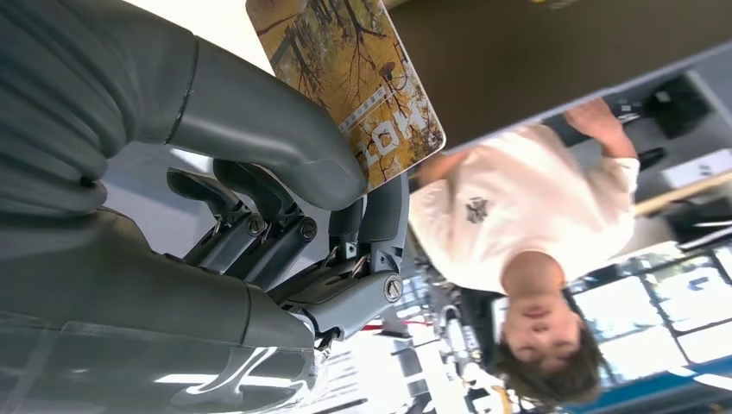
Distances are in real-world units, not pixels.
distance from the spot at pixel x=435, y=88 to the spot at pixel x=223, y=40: 10 inches
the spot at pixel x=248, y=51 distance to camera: 18 inches
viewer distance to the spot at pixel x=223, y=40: 17 inches
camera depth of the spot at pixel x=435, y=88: 13 inches
